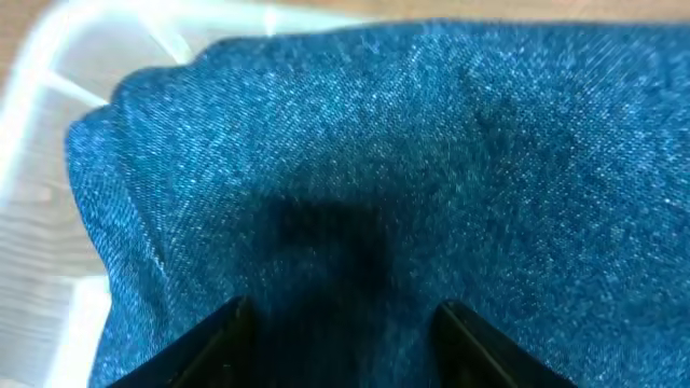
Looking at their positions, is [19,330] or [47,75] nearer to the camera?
[19,330]

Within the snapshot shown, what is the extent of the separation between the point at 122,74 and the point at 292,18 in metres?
0.137

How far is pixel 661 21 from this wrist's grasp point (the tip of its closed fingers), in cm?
29.0

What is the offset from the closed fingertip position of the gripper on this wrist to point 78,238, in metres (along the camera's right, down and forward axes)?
(-0.184, -0.003, 0.147)

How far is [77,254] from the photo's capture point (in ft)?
0.786

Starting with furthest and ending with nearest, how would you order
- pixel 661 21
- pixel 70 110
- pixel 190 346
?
pixel 70 110, pixel 661 21, pixel 190 346

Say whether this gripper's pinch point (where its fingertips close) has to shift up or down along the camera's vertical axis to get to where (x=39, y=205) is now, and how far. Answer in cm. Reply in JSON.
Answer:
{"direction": "up", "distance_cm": 2.6}

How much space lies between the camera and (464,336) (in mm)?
77

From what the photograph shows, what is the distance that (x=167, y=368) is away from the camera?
60mm

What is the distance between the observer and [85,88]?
0.870 feet

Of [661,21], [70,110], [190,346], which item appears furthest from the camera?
[70,110]

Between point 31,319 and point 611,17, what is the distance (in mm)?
440

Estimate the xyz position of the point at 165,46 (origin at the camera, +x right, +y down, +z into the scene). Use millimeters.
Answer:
(-135, -111, 265)

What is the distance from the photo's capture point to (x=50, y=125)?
0.262 m

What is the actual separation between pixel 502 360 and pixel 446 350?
28 mm

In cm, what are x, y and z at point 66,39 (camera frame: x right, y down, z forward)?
(-22.0, -12.2, 27.6)

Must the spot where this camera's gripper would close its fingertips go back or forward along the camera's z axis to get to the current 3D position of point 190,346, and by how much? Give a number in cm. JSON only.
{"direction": "back", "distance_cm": 2.7}

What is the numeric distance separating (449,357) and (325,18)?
24.1cm

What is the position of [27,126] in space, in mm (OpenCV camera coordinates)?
(-240, -50, 264)

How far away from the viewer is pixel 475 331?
76 mm

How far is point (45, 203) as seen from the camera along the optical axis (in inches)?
9.84

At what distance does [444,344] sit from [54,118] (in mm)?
315

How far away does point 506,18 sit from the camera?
24.0 cm

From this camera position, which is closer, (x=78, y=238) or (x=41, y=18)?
(x=78, y=238)

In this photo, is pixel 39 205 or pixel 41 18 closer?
pixel 39 205

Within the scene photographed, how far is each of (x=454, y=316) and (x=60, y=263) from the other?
0.271m

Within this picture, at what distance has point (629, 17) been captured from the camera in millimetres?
232
